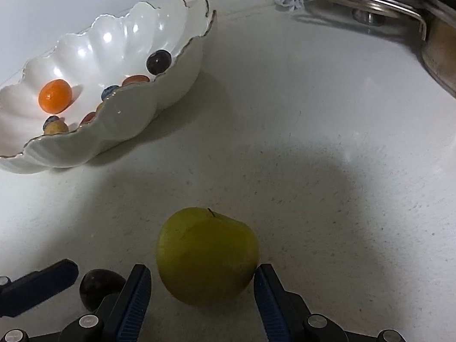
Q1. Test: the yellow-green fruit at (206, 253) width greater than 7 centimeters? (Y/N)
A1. N

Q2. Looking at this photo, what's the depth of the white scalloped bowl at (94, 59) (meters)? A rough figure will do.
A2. 0.32 meters

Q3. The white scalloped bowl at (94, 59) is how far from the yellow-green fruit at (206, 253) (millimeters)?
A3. 343 millimeters

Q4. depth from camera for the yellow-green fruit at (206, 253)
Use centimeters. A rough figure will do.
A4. 10 centimeters

